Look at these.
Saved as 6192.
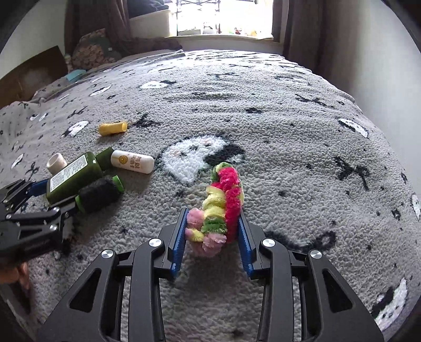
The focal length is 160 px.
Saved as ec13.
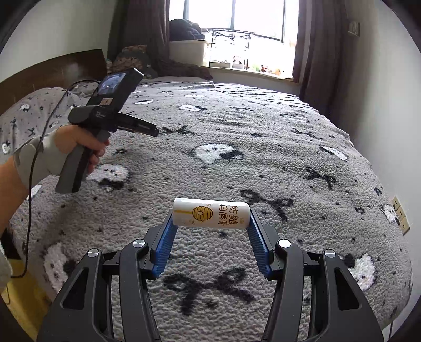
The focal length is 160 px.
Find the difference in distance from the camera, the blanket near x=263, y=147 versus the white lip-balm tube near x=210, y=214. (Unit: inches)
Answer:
9.4 inches.
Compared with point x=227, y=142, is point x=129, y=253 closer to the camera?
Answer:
Yes.
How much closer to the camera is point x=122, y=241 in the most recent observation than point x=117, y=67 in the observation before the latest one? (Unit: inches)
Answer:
22.6 inches.
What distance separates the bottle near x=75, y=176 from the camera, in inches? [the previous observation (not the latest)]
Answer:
5.2 inches.
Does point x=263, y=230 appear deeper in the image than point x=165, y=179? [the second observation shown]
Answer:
No.
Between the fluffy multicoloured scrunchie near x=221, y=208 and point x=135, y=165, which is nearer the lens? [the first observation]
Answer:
The fluffy multicoloured scrunchie near x=221, y=208.
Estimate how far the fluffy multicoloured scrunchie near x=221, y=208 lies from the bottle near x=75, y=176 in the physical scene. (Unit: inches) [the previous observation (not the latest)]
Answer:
6.2 inches.
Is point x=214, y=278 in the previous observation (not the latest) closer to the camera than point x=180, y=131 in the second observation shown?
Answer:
Yes.
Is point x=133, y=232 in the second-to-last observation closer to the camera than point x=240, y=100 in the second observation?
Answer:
Yes.
